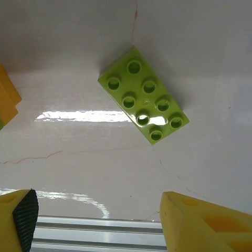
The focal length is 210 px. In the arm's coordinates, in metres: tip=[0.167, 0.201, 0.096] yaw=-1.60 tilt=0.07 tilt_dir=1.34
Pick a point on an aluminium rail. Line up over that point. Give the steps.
Aluminium rail: at (102, 233)
Spot straight below the gripper: (105, 122)
Error right in the image ≈ 0.000 m
Error up in the image ≈ -0.141 m
Image right, in the arm's axes = (cos(yaw), sin(yaw)) = (cos(-1.60), sin(-1.60)) = (-0.029, -1.000)
Image up, in the arm's axes = (-sin(yaw), cos(yaw)) = (1.000, -0.029)
Move = error right × image right + error up × image up = 0.000 × (-0.029, -1.000) + (-0.141) × (1.000, -0.029) = (-0.141, 0.004) m
Target = tip + move = (0.167, 0.201) + (-0.141, 0.004) = (0.026, 0.205) m
Length of the move = √((-0.141)² + 0.004²) = 0.141 m
Already lined up (within 0.02 m)? 0.141 ≥ 0.02, so no
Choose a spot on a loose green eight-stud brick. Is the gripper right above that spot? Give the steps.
Loose green eight-stud brick: at (143, 94)
Spot straight below the gripper: (105, 122)
Error right in the image ≈ 0.026 m
Error up in the image ≈ 0.030 m
Image right, in the arm's axes = (cos(yaw), sin(yaw)) = (cos(-1.60), sin(-1.60)) = (-0.029, -1.000)
Image up, in the arm's axes = (-sin(yaw), cos(yaw)) = (1.000, -0.029)
Move = error right × image right + error up × image up = 0.026 × (-0.029, -1.000) + 0.030 × (1.000, -0.029) = (0.029, -0.027) m
Target = tip + move = (0.167, 0.201) + (0.029, -0.027) = (0.196, 0.174) m
Length of the move = √(0.029² + (-0.027)²) = 0.040 m
Lined up (within 0.02 m)? 0.040 ≥ 0.02, so no
